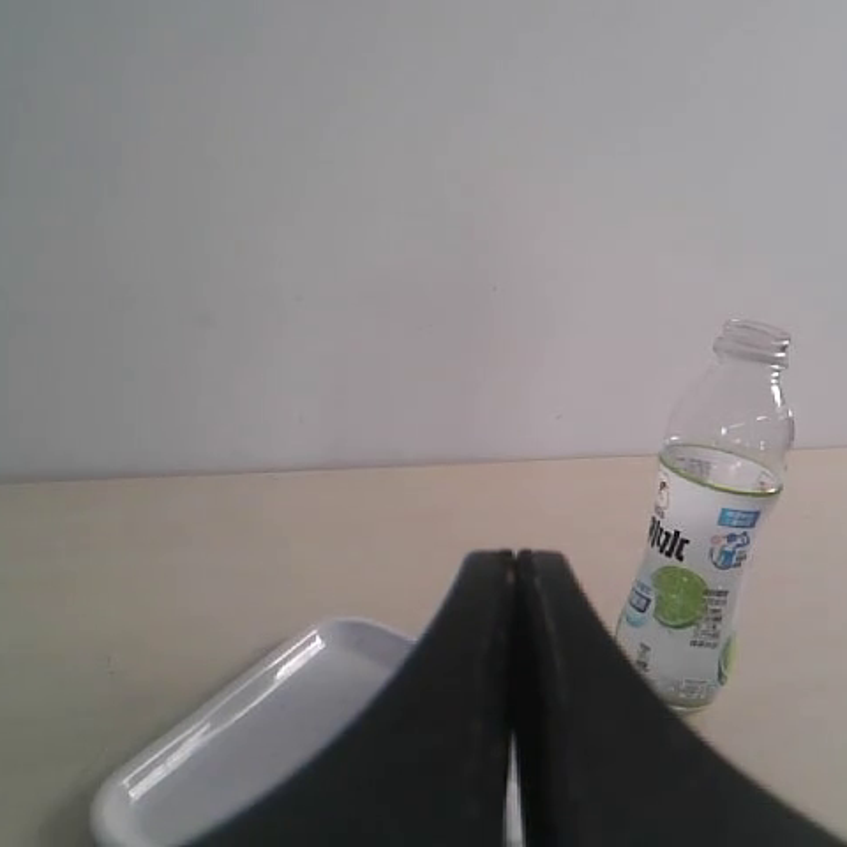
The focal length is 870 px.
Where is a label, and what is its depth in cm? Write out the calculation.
Pixel: (676, 630)
Opposite edges: (643, 563), (738, 589)
Apparent span = sqrt((738 - 643)^2 + (589 - 563)^2) = 98 px
Real span: about 5.5 cm
Distance = focal length * real span / apparent span = 870 * 5.5 / 98 = 48.8 cm
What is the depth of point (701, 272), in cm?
81.6
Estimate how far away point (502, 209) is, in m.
0.698
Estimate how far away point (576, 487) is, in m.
0.784
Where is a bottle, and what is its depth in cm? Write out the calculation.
Pixel: (731, 436)
Opposite edges: (655, 498), (762, 528)
Apparent span = sqrt((762 - 655)^2 + (528 - 498)^2) = 111 px
Real span: about 6.0 cm
Distance = focal length * real span / apparent span = 870 * 6.0 / 111 = 47.0 cm
